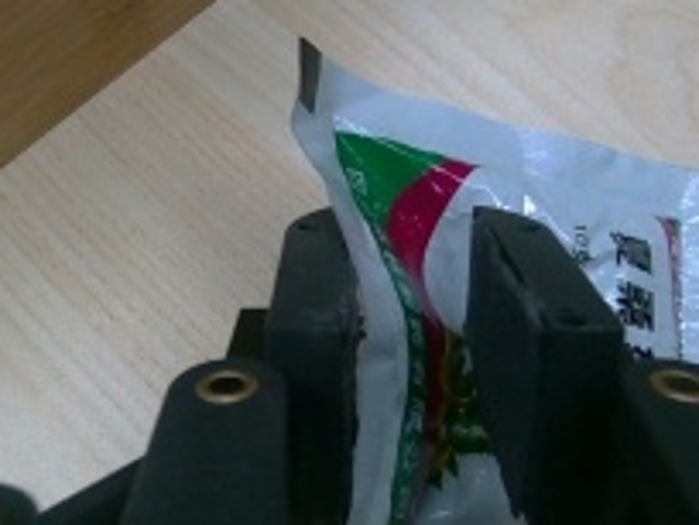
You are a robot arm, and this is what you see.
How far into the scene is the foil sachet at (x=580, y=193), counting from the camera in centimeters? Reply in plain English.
11.1 cm or so.
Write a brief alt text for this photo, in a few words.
Printed packet between black gripper jaws
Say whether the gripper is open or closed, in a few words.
Partly open
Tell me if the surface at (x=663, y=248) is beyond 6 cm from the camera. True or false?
True.
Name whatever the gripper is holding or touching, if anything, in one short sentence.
The gripper has a shiny white packet with green and red markings between its jaws.
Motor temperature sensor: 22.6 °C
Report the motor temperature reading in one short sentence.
The motor temperature reads 22.6 °C.
